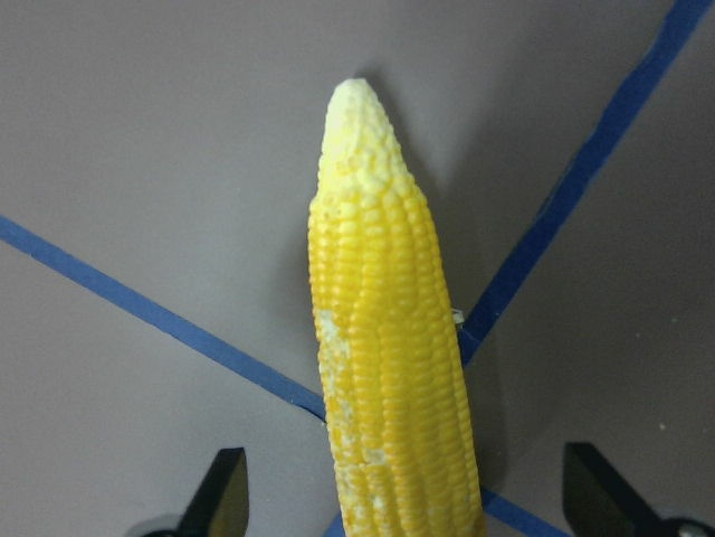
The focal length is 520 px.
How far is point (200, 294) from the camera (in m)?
0.220
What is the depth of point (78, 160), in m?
0.210
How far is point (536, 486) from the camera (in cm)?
22.5
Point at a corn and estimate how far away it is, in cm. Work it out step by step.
Location: (388, 355)
Opposite edges: (315, 321), (449, 303)
Apparent size = sqrt((449 - 315)**2 + (321 - 303)**2) = 135 px
True size ~ 4.5 cm
Distance = focal length * true size / apparent size = 520 * 4.5 / 135 = 17.3 cm
